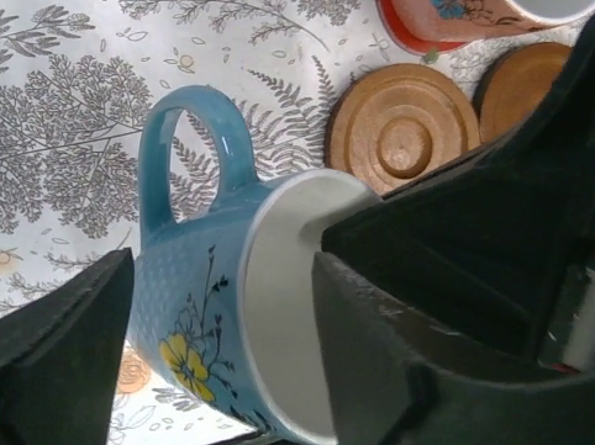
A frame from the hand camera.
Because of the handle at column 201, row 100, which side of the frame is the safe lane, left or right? right
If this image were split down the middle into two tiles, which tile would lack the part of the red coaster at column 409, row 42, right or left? left
